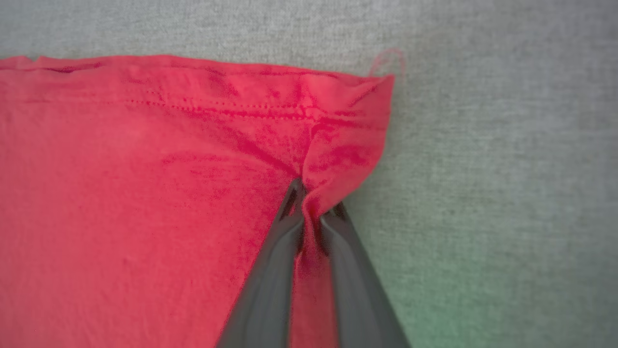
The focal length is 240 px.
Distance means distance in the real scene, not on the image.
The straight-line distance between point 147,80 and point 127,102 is 0.016 m.
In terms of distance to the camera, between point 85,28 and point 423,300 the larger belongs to point 85,28.
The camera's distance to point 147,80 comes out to 0.108 m.
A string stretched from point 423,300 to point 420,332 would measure 0.013 m.
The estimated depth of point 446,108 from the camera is 0.085 m.
